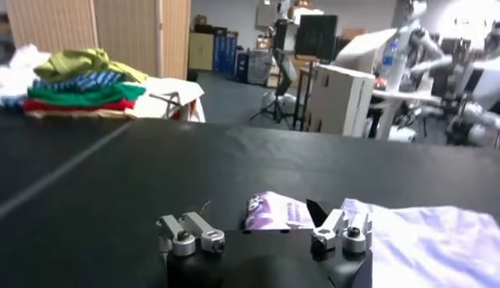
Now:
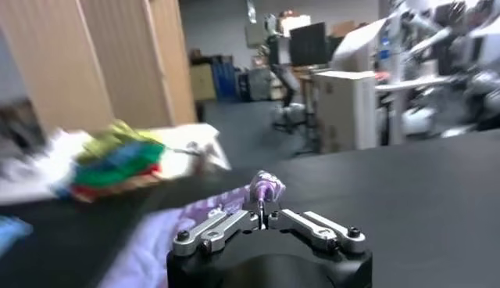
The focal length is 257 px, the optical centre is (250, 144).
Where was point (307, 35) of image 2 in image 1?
[317, 26]
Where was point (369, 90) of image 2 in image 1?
[366, 90]
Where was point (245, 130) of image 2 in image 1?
[233, 108]
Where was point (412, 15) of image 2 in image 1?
[422, 33]
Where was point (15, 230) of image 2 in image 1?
out of view
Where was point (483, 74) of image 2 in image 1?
[475, 105]
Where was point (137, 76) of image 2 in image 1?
[133, 18]
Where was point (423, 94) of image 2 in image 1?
[413, 112]
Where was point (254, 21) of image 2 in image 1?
[267, 3]
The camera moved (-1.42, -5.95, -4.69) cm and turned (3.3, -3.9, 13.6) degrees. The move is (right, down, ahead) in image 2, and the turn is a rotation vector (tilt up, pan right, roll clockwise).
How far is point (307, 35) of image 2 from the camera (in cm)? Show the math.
In image 1: (317, 26)
Lens distortion: small
Without the rotation = (317, 26) rotated by (-3.3, 3.9, -13.6) degrees = (306, 27)
Disparity in y = 27 - 35 = -8 px, too small to triangulate
Depth by eye ≈ 220.4 cm
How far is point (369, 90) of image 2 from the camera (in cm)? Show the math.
In image 1: (366, 90)
Lens distortion: small
Without the rotation = (366, 90) rotated by (-3.3, 3.9, -13.6) degrees = (371, 76)
Disparity in y = 76 - 90 = -14 px
Pixels from centre = 76 - 144 = -68 px
Depth = (focal length · move down - pixels from centre · move ahead) / disparity = (257 · (-5.95) - (-68) · (-4.69)) / (-14) = (-1529.15 - 318.92) / (-14) = -1848.07 / (-14) = 132.0 cm
